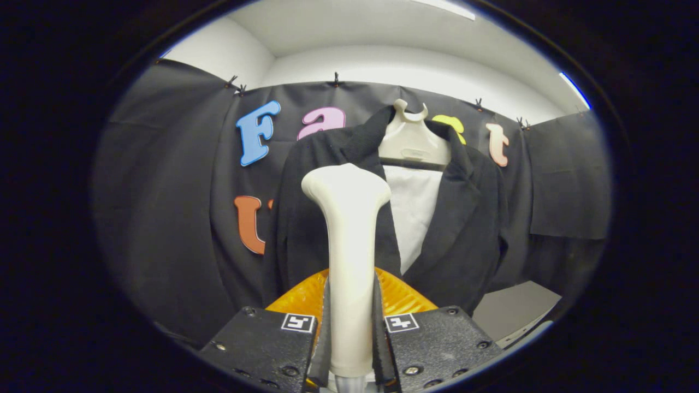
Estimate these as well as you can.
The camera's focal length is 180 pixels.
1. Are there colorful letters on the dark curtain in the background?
Yes, several colorful letters are attached to the dark curtain.
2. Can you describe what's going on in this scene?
A robotic gripper with orange and black fingers is holding a cream-colored object by its long body. In front of it, a black jacket with a pale lining hangs on a light-colored hanger. Behind that is a black curtain decorated with colorful letters, with white walls and ceiling above.
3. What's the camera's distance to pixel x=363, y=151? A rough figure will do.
22 cm
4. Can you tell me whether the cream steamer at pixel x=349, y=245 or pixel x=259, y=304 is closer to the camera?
the cream steamer at pixel x=349, y=245
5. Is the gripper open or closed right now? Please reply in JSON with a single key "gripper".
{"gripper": "closed"}
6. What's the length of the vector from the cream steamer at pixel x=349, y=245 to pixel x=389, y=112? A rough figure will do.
24 cm
